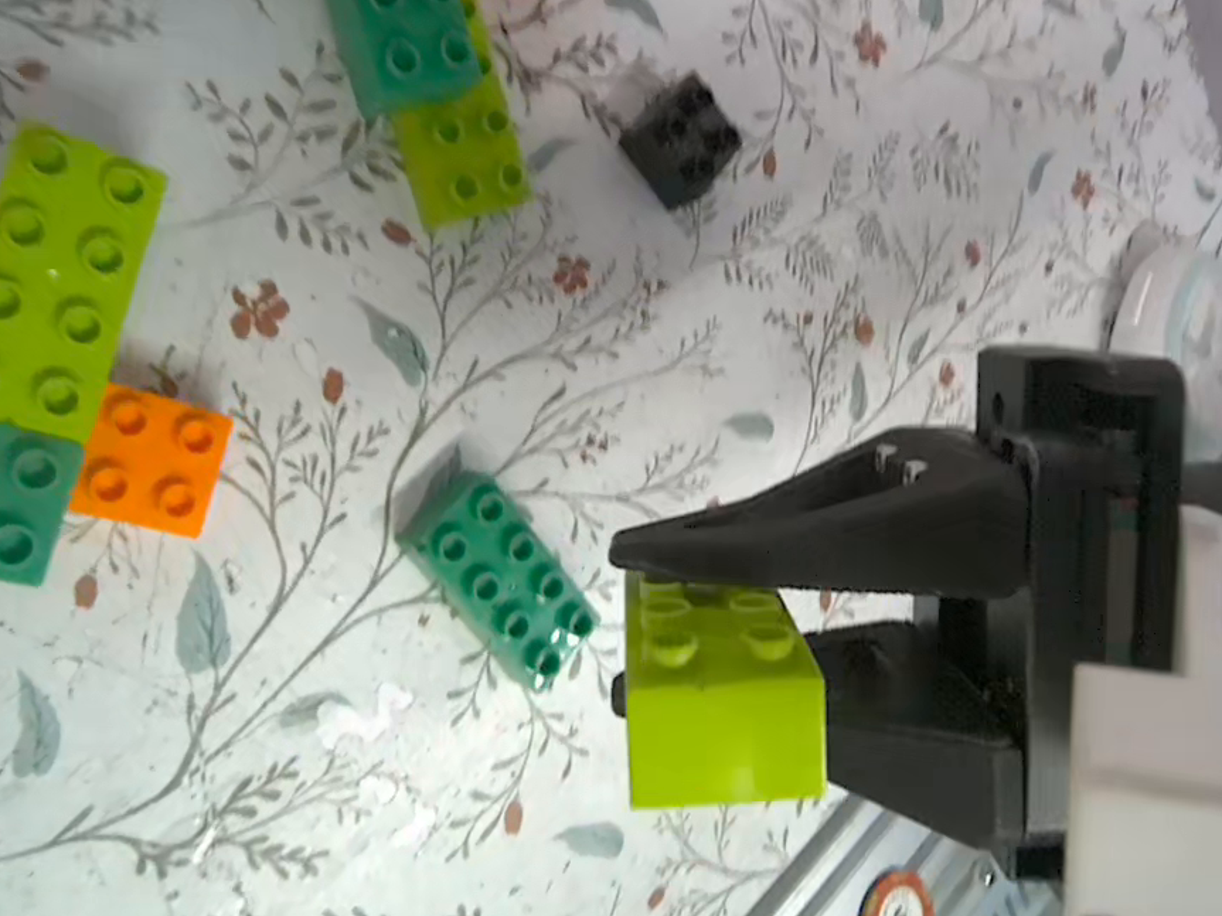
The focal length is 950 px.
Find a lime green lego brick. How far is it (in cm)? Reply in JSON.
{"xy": [30, 347], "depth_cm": 22.2}
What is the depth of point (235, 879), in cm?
27.5
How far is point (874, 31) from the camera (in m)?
0.430
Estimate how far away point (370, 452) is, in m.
0.298
